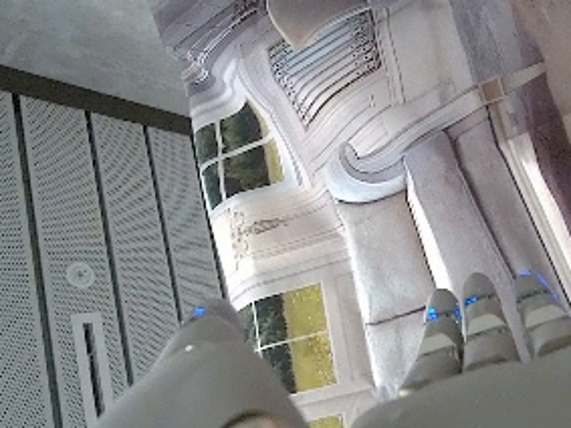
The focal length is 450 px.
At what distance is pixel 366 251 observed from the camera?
688mm

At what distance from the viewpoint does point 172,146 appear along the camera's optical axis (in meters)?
1.850

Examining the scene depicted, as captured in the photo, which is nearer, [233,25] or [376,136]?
[376,136]

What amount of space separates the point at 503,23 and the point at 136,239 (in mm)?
1366

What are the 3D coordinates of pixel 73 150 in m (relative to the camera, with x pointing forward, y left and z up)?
(1.601, 0.654, 0.178)

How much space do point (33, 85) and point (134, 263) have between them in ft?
1.927

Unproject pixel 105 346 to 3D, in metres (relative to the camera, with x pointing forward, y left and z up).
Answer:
(1.418, 0.514, -0.365)

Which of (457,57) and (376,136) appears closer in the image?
(457,57)

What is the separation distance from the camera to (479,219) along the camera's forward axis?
50.2 cm

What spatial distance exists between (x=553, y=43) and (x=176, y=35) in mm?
771

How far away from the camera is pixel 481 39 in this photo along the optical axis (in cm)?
51.5

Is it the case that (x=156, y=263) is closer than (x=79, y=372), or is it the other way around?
(x=79, y=372)

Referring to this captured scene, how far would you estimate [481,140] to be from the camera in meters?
0.490

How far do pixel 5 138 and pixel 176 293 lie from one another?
2.082ft

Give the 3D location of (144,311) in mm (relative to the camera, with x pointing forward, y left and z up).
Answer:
(1531, 439, -296)

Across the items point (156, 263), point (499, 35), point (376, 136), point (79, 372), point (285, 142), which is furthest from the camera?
point (156, 263)

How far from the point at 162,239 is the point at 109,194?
8.18 inches

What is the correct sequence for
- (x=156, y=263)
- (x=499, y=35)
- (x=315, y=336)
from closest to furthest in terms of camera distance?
(x=499, y=35), (x=315, y=336), (x=156, y=263)

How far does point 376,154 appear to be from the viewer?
2.020 ft

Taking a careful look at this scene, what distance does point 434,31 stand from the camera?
557mm

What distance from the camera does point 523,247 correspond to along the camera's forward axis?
47.5 cm

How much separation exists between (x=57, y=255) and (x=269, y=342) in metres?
0.933

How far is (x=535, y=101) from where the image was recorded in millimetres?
458
